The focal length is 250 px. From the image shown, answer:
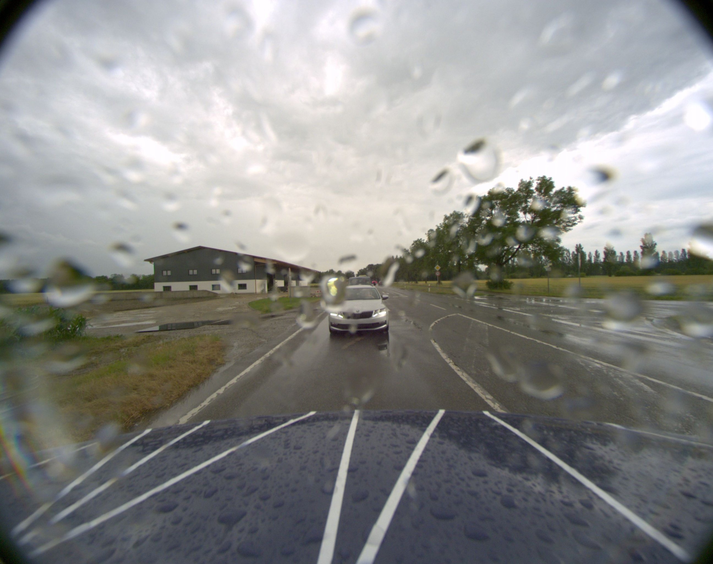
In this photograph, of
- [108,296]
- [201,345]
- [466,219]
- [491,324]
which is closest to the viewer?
[201,345]

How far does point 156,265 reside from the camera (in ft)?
179

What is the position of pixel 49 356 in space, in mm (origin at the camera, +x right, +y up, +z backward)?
(-9355, -2172, -7582)

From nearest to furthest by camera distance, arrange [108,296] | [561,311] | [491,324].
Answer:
[491,324]
[561,311]
[108,296]

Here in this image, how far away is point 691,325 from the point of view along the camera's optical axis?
744 cm

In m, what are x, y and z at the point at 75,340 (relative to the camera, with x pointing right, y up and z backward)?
(-10.93, -2.17, -9.70)

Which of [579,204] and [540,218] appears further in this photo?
[540,218]

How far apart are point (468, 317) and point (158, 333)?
14.2m

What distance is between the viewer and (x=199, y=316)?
18.1 m

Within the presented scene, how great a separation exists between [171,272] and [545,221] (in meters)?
66.8

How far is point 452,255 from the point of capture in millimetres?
41405

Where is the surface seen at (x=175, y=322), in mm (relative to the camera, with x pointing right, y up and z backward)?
(-11321, -2345, -15520)

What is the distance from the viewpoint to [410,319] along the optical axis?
10458 mm

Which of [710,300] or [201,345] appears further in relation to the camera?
[710,300]

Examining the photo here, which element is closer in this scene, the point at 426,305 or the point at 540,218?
the point at 426,305

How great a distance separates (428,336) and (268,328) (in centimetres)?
615

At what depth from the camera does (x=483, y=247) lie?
2714cm

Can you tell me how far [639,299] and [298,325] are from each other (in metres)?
23.6

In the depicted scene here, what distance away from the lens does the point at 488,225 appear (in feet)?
94.2

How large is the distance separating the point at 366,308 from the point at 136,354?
7.34 m

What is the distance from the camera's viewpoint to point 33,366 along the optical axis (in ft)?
22.7

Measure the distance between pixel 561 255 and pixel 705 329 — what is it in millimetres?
21420

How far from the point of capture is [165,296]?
4023cm
